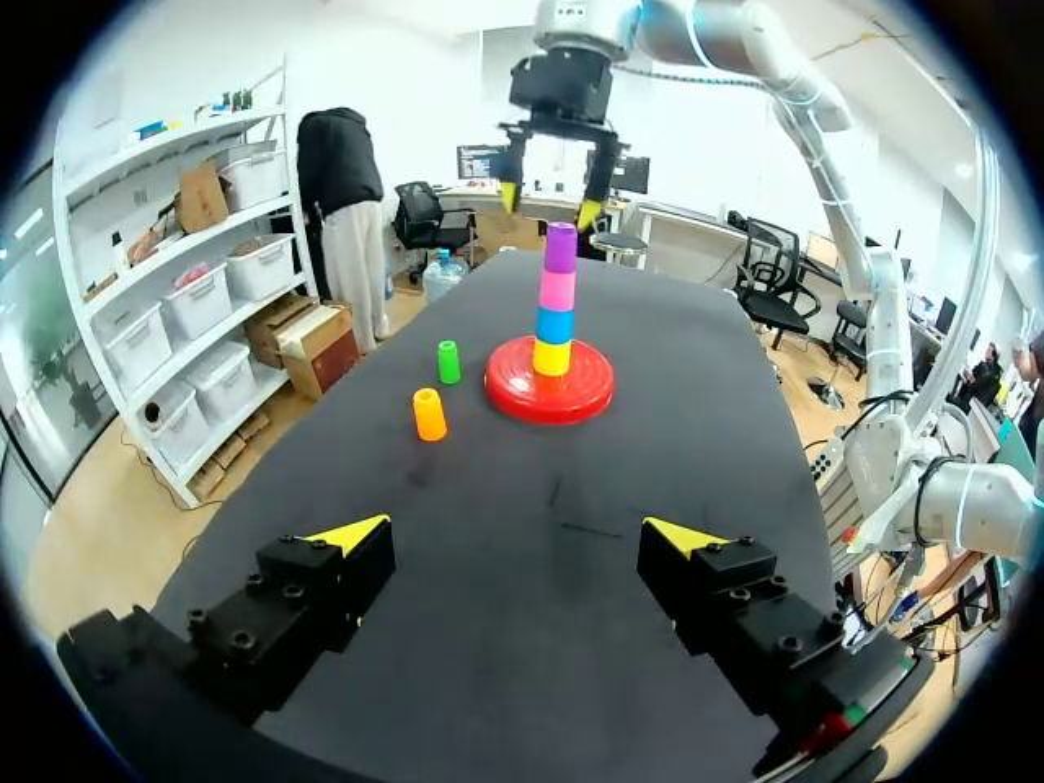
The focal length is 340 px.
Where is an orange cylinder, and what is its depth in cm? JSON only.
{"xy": [429, 415], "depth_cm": 36.0}
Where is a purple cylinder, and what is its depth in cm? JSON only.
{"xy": [560, 256], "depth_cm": 32.2}
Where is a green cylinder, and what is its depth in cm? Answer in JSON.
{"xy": [447, 349], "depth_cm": 44.3}
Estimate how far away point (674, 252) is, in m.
2.41
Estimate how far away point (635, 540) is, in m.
0.29
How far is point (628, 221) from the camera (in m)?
2.24
